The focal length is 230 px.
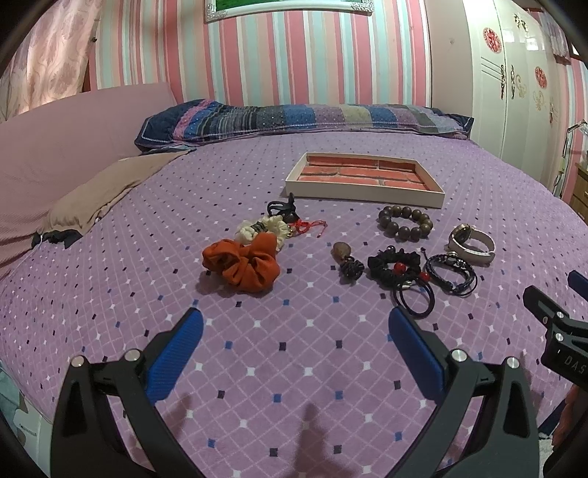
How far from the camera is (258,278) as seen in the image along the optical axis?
240mm

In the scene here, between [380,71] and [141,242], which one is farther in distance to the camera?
[380,71]

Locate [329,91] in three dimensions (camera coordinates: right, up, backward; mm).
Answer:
(286, 1212, -1527)

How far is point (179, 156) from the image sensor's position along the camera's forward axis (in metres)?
0.919

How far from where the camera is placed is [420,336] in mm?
78

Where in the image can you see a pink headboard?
(54, 146)

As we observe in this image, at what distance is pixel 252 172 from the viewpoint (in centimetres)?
63.5

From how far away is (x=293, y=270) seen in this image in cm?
27.8

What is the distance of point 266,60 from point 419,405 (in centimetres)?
202.8

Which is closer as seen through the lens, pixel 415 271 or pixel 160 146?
pixel 415 271

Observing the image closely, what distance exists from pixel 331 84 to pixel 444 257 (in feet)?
5.857

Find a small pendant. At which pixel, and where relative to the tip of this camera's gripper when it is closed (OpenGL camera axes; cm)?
(347, 259), offset (6.5, 1.3, -13.8)

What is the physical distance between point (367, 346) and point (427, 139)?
47.94 inches

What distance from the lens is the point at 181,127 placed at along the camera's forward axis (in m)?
1.149

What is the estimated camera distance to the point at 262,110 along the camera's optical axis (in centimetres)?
119.7

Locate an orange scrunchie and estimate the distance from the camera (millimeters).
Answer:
[243, 263], 238 millimeters

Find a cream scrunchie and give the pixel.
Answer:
(262, 227)

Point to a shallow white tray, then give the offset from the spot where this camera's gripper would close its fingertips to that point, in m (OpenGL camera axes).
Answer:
(367, 191), offset (0.143, 0.131, -0.287)

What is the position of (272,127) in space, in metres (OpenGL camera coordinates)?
(-0.119, 0.613, -1.116)

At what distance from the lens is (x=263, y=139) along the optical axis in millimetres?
1059

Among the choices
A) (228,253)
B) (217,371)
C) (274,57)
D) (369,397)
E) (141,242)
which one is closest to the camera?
(369,397)

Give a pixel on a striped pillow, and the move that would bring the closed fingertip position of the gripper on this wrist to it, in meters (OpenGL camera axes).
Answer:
(305,118), offset (0.065, 0.706, -0.980)

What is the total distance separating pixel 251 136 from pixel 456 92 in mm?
1566
